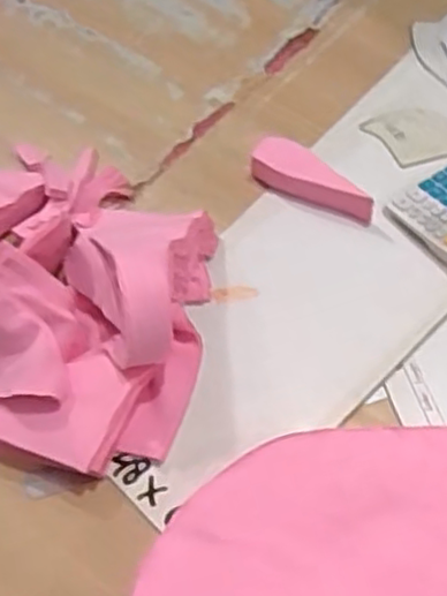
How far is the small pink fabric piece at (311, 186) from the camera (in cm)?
91.1
